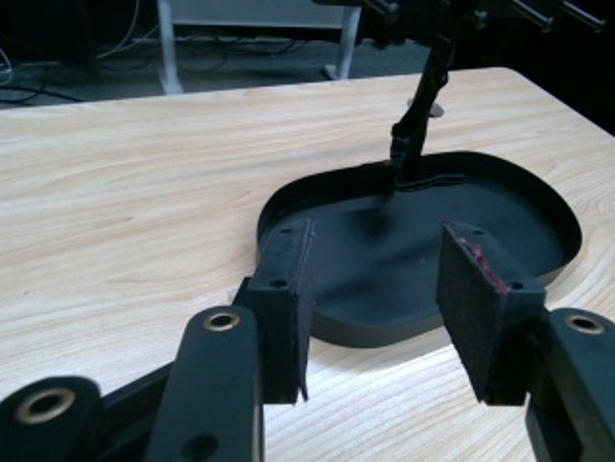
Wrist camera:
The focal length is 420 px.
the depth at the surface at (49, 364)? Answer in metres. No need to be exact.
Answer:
I'd estimate 0.25 metres.
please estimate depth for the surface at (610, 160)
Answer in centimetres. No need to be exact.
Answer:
It's about 51 centimetres away.
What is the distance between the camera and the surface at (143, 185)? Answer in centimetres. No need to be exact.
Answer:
Depth: 36 centimetres.
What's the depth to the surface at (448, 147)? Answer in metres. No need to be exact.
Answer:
The depth is 0.47 metres.
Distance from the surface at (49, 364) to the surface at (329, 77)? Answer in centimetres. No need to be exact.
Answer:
Roughly 186 centimetres.
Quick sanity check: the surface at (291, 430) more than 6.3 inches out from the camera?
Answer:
Yes.
